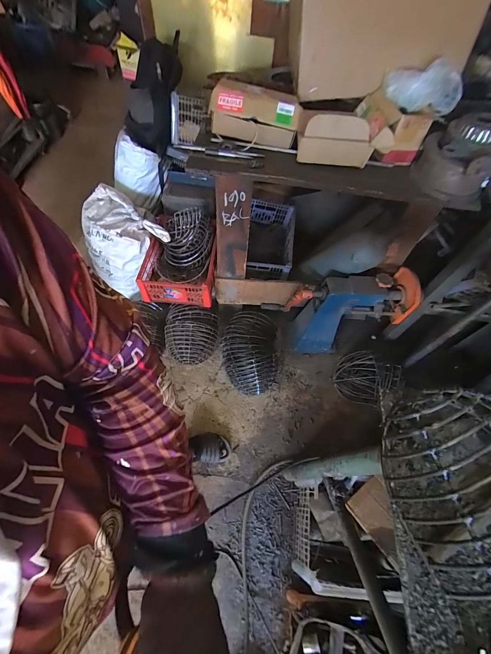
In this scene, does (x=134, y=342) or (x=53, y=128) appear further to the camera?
(x=53, y=128)

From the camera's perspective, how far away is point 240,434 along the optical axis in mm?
1226

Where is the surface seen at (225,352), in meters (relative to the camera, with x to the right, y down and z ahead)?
(-0.090, 0.112, 1.314)

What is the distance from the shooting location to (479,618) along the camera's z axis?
31.6 centimetres

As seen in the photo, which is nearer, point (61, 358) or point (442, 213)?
point (61, 358)

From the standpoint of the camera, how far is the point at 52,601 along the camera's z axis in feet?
0.721

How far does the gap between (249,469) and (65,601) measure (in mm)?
1008

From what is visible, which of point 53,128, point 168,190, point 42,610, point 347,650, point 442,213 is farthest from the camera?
point 53,128

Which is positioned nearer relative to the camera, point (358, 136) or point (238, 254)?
point (358, 136)

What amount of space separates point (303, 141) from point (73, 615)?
3.496ft

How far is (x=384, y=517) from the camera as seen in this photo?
0.858 meters

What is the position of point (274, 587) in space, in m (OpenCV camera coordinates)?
(0.097, 0.875, 0.984)

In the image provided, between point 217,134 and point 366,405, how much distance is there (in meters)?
1.218

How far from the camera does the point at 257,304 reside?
1.440 meters

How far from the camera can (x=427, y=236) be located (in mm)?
1271

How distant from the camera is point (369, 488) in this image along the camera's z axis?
0.894 meters

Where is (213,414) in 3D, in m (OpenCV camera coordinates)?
(-0.139, 0.377, 1.262)

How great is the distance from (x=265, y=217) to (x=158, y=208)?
56.1cm

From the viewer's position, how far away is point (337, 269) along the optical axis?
1.184 metres

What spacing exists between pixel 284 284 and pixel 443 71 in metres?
0.824

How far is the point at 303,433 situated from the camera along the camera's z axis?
4.121 ft

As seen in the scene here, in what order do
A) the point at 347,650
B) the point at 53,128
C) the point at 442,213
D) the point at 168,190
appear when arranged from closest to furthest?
the point at 347,650
the point at 442,213
the point at 168,190
the point at 53,128

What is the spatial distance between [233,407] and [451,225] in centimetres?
117.3
